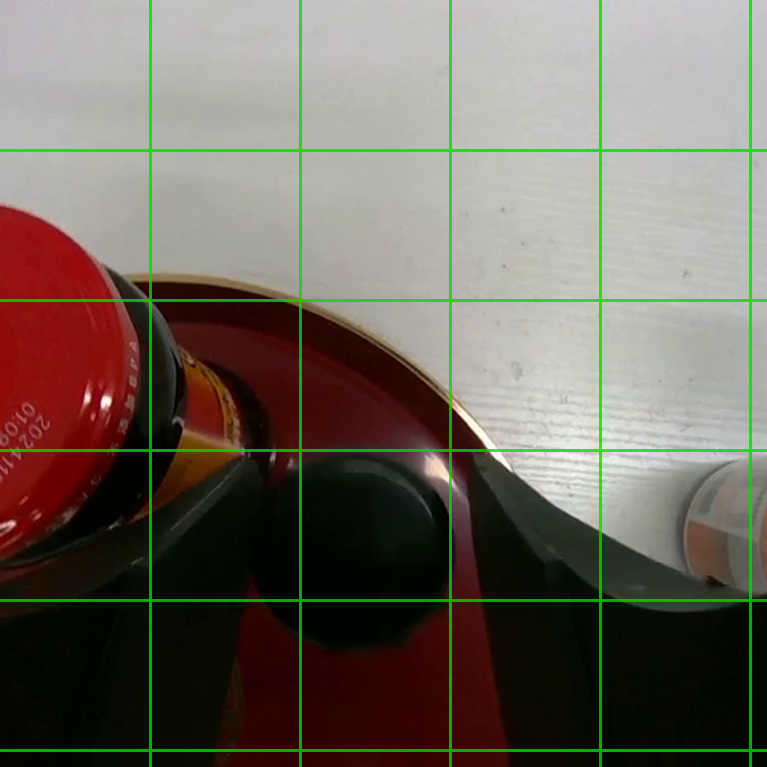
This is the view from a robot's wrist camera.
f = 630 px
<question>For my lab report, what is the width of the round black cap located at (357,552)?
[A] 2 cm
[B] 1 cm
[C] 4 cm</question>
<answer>C</answer>
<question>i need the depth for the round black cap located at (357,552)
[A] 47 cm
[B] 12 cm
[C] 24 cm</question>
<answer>B</answer>
